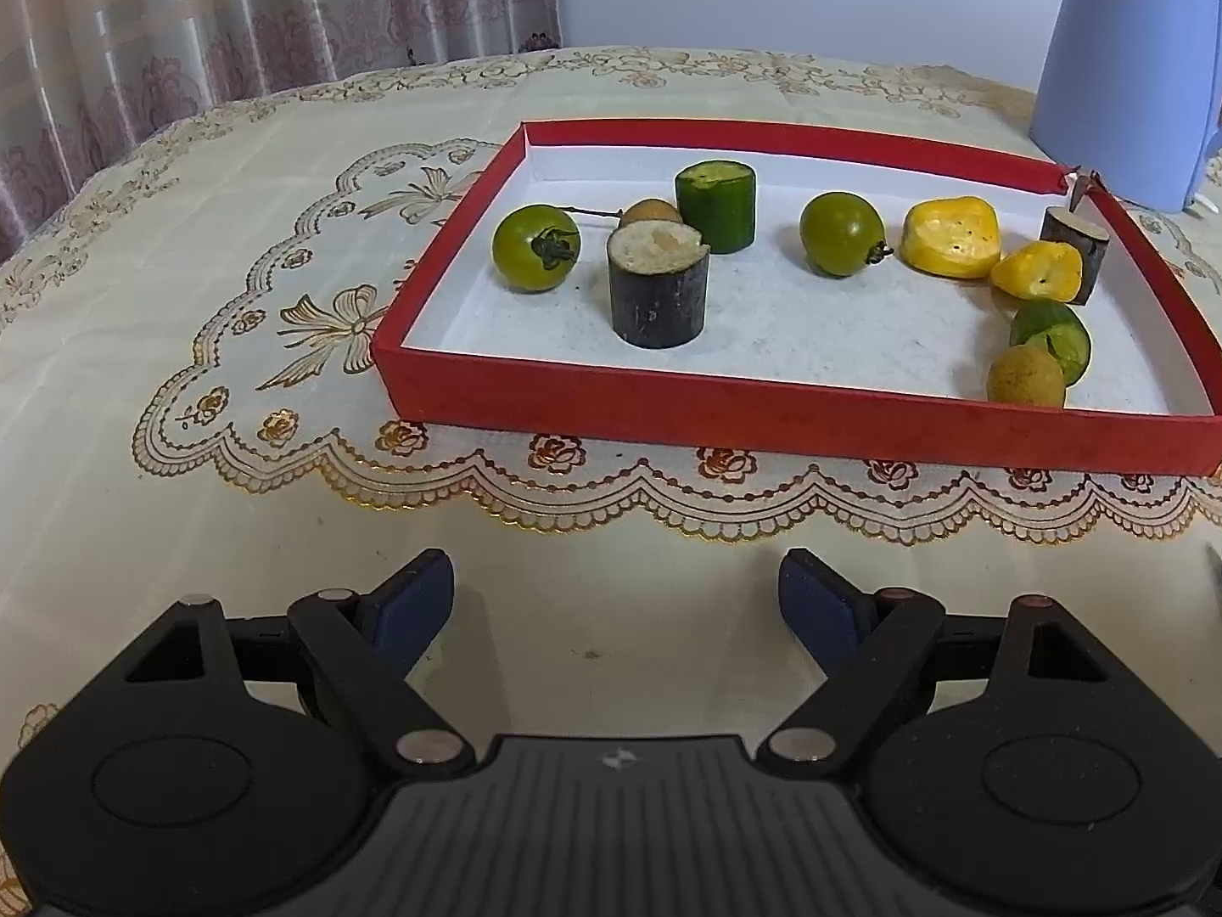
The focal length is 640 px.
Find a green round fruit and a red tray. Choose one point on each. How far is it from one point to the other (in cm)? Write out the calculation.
Green round fruit: pixel (535, 246), depth ≈ 23.0 cm
Red tray: pixel (512, 391), depth ≈ 18.6 cm
Difference in the image plane ≈ 5.5 cm
Depth difference = 23.0 − 18.6 = 4.4 cm
Distance = √(difference in the image plane² + depth difference²) = √(5.5² + 4.4²) = 7.0 cm
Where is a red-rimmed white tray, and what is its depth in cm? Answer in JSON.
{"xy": [870, 365], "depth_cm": 21.4}
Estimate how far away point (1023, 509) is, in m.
0.170
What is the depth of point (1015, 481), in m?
0.178
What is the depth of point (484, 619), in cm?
15.7
